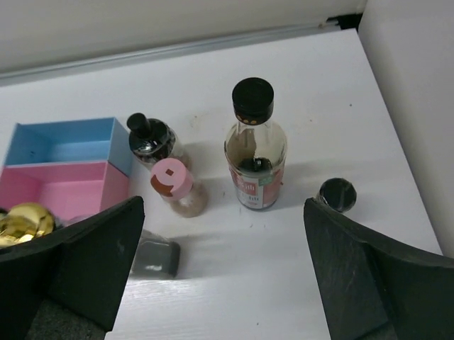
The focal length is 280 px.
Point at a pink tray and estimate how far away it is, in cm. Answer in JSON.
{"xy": [74, 190], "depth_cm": 46.0}
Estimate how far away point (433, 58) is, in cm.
36.7
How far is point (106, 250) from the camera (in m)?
0.107
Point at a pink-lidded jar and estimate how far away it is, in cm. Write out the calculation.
Pixel: (185, 193)
Opposite edges: (165, 200), (192, 175)
Size in the image = √((192 - 165)² + (200 - 175)²) = 37 px
Physical size ≈ 4.7 cm
Depth = focal length × physical size / size in the image = 280 × 4.7 / 37 = 35.6 cm
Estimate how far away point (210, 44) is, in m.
0.566
